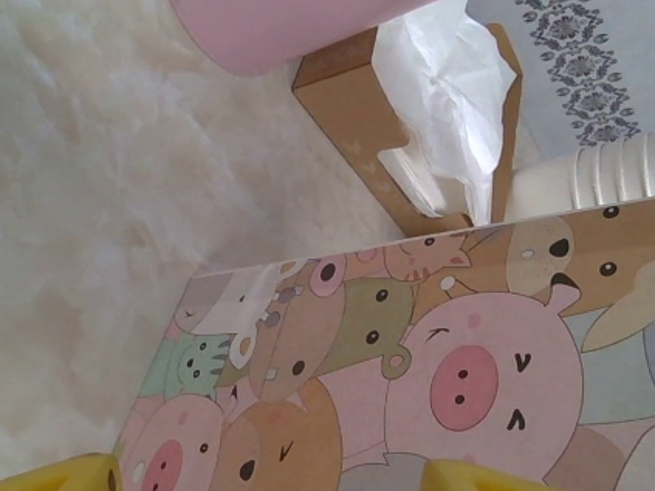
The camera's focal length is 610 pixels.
Out of the napkin box near (440, 104) and the cartoon-printed paper bag near (448, 383), closest to the camera is the cartoon-printed paper bag.
In camera coordinates, pixel (377, 310) has a depth of 21.8 centimeters.
Between pixel (547, 189) and pixel (17, 343), the one closer to the camera is pixel (17, 343).
Checking pixel (39, 140) against pixel (414, 168), the one with less depth is pixel (39, 140).
Along the camera's viewing axis, pixel (398, 24) is 41.0 centimeters out.
Along the camera's viewing axis, pixel (3, 304) is 22.3 centimeters out.
The actual distance between the napkin box near (440, 104) and the cartoon-printed paper bag near (448, 383) is close to 31.1 centimeters.
